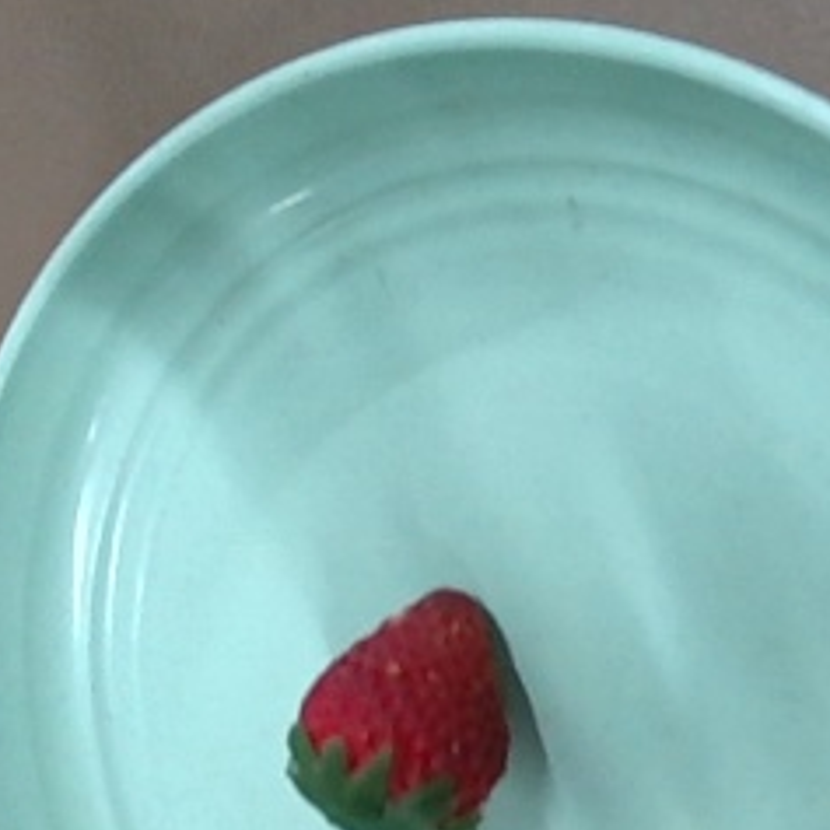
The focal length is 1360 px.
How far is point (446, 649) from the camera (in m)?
0.195
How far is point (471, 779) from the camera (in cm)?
19.3
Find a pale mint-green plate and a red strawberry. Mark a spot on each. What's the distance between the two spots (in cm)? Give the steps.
Pale mint-green plate: at (583, 323), depth ≈ 19.0 cm
Red strawberry: at (404, 726), depth ≈ 18.5 cm
Gap across the image ≈ 6.1 cm
Depth gap = 19.0 − 18.5 = 0.5 cm
Total distance = √(gap across the image² + depth gap²) = √(6.1² + 0.5²) = 6.1 cm
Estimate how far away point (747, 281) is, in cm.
17.7
